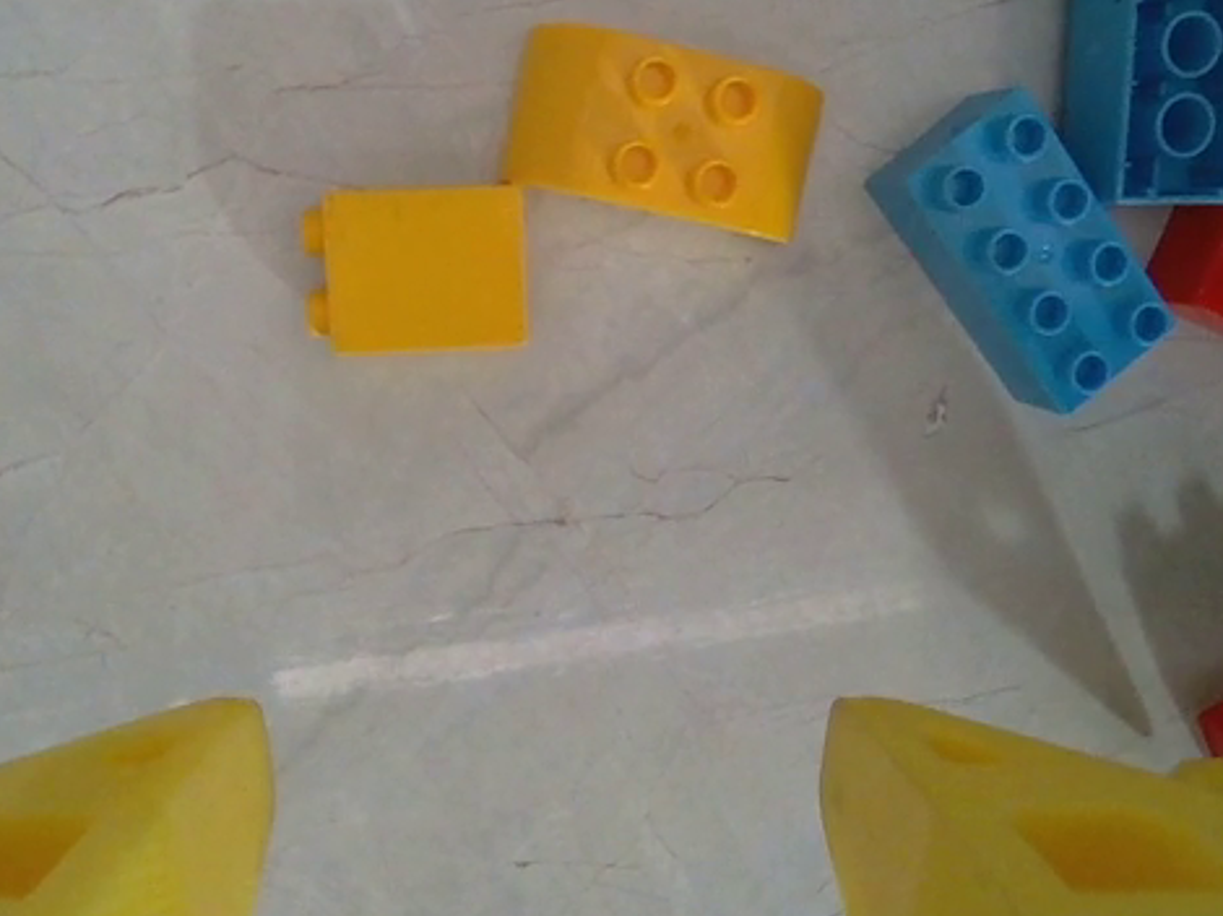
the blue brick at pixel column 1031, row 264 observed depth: 0.21 meters
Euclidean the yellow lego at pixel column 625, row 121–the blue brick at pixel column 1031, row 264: 0.09 meters
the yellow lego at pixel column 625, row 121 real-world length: 0.06 meters
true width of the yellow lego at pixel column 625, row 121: 0.03 meters
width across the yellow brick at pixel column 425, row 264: 0.04 meters
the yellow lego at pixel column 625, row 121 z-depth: 0.20 meters
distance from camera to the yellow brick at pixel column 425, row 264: 0.20 meters
